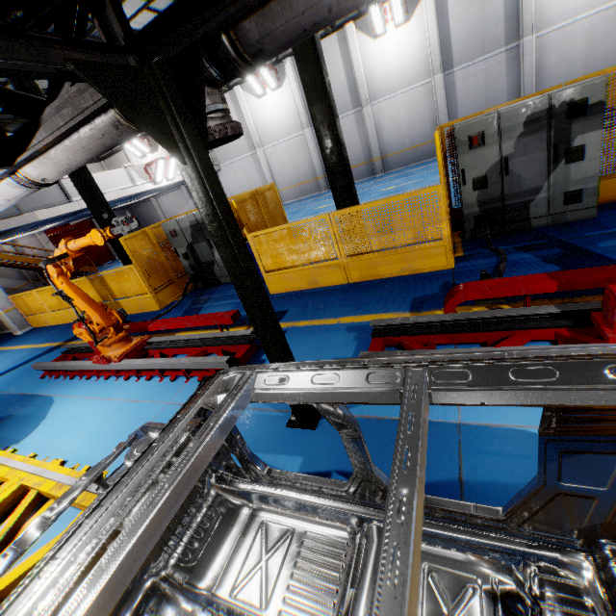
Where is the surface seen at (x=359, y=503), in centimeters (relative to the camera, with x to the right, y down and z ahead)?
(34, 128, 202)

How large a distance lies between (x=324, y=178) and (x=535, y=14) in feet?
41.7

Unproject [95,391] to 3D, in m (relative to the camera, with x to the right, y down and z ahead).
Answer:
(-4.03, 1.58, 5.85)

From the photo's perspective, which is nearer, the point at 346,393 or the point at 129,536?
the point at 129,536

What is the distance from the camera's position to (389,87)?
17.7 m

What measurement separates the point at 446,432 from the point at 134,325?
631cm

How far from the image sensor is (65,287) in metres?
5.04

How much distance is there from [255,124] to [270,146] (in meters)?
1.72

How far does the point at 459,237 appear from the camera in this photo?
6758mm

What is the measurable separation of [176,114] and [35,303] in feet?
45.0

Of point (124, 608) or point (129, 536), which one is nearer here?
point (129, 536)

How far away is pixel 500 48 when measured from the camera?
1534 centimetres

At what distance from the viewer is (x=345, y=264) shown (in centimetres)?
630

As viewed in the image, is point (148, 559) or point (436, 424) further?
point (436, 424)

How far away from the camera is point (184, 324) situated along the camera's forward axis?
582 centimetres

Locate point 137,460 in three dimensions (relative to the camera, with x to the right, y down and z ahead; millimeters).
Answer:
(-640, 571, 1153)

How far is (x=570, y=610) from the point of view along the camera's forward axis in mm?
1397

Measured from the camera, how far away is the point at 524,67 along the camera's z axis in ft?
50.0

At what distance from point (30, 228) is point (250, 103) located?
15077mm

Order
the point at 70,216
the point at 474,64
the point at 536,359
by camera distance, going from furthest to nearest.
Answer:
the point at 70,216 > the point at 474,64 > the point at 536,359

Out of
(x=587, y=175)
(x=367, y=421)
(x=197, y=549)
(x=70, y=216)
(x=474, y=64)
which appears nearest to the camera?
(x=197, y=549)

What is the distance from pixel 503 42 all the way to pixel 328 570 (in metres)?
22.0

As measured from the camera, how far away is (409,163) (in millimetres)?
19297
